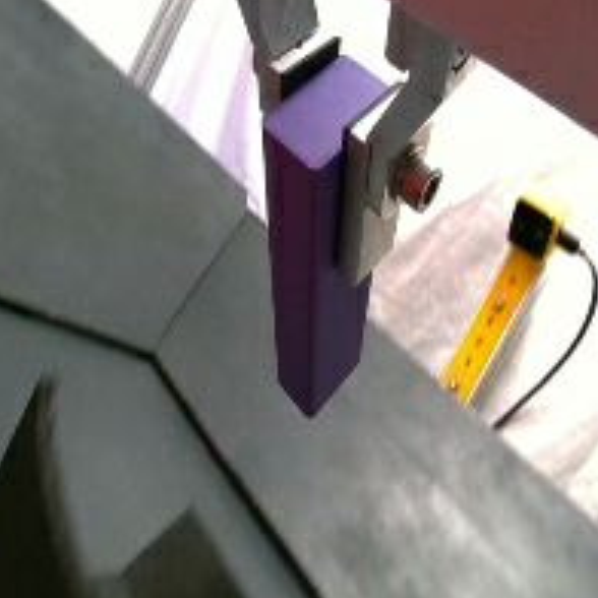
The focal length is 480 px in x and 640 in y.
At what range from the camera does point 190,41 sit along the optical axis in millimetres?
921

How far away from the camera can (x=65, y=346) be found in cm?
37.0

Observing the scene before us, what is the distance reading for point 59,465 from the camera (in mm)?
262

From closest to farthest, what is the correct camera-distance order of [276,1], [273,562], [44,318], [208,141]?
[276,1] → [273,562] → [44,318] → [208,141]

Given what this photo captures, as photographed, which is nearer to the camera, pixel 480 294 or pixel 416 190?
pixel 416 190

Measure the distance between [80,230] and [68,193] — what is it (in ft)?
0.080

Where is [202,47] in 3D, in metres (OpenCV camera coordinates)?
(-0.178, -0.351, 0.895)

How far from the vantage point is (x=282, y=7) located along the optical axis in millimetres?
121

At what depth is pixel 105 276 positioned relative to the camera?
42.3cm

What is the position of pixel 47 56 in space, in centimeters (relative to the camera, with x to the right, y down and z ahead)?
(-21.2, -15.3, 40.3)

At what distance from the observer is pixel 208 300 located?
0.508 metres

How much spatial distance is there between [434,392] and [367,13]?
478 millimetres

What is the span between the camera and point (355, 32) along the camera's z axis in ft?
2.391

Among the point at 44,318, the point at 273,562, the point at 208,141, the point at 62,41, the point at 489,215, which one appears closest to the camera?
the point at 273,562

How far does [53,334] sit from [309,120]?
322 millimetres

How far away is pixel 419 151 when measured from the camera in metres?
0.109

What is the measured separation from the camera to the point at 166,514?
29.5cm

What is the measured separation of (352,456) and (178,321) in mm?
208

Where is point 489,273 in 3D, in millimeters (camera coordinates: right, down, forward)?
(218, -22, 546)

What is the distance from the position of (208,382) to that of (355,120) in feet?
1.134

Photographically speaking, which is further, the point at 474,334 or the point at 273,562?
the point at 474,334

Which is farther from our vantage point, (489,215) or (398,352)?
(489,215)

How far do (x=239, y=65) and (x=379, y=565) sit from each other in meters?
0.674
